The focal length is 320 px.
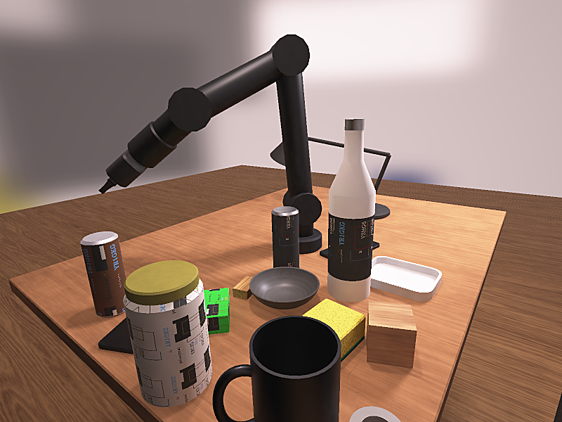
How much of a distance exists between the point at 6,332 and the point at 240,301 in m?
1.801

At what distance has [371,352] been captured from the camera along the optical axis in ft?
1.369

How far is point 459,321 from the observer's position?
19.57 inches

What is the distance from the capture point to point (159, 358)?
340 mm

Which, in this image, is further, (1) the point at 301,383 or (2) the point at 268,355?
(2) the point at 268,355

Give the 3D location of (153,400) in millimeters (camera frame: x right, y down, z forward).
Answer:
(-141, 209, 359)

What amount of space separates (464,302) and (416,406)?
0.254 metres

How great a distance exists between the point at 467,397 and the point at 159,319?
135.5cm

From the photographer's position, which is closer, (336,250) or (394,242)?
(336,250)

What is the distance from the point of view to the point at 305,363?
0.349m

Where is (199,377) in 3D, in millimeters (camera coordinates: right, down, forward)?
(-93, 189, 370)

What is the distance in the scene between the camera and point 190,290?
1.128ft

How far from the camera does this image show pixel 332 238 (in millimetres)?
543

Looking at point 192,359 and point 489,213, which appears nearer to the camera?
point 192,359

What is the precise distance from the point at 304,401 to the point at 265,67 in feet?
1.823

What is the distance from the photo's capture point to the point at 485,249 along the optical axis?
74.6 centimetres

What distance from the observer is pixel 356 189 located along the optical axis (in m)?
0.503
